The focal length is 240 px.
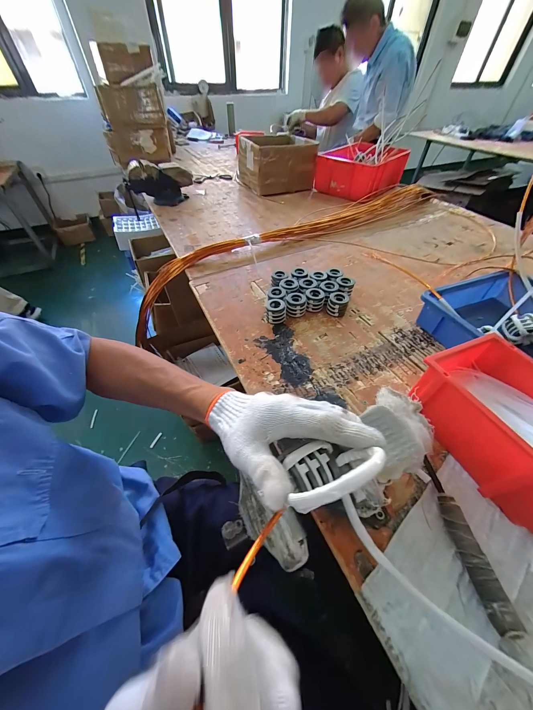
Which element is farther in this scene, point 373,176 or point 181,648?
point 373,176

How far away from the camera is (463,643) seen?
25.9 centimetres

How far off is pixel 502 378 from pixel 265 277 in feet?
1.922

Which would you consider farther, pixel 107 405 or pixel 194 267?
pixel 107 405

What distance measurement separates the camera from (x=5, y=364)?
223 millimetres

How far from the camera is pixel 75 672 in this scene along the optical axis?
0.235 m

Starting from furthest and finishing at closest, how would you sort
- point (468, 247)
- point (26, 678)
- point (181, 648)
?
point (468, 247) > point (26, 678) > point (181, 648)

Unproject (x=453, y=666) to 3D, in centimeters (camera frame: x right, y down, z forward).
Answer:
(19.2, 32.1, 25.0)

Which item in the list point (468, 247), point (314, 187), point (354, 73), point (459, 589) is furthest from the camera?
point (354, 73)

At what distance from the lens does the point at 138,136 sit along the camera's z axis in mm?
1660

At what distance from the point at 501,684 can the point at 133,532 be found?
431 millimetres

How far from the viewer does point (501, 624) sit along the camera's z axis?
253mm

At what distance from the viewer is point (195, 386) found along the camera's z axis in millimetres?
307

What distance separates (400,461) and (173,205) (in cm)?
137.5

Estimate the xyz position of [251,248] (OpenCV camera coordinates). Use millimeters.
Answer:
(-51, -371, 849)

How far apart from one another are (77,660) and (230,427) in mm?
270

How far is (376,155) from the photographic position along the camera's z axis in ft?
4.497

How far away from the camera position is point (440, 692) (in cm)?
24.0

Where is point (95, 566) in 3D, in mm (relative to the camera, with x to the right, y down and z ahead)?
(-182, 227, 260)

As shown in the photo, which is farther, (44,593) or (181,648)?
(44,593)

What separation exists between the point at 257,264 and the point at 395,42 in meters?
1.680

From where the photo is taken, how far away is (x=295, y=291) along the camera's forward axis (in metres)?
0.622

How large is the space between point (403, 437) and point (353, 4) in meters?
1.942
